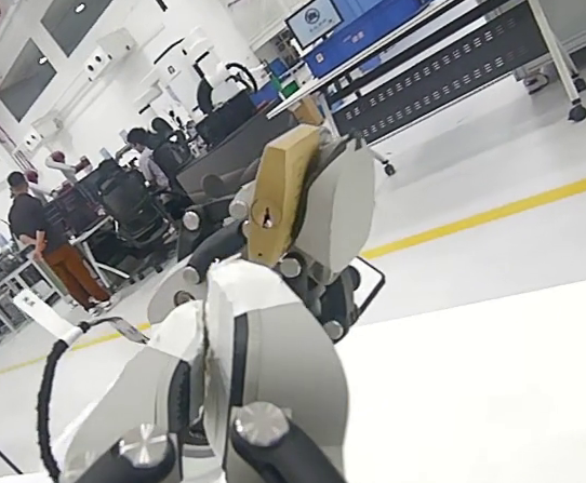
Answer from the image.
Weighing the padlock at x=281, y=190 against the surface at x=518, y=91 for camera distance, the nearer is the padlock at x=281, y=190.
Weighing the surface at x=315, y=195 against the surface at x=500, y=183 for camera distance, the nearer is the surface at x=315, y=195.
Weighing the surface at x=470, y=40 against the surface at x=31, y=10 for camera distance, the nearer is the surface at x=470, y=40.
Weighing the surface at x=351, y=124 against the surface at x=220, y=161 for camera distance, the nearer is the surface at x=351, y=124.
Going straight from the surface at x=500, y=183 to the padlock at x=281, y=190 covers 2.6 meters.
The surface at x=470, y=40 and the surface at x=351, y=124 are 0.7 meters apart.
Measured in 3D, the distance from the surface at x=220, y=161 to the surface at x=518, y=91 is 1.9 meters.
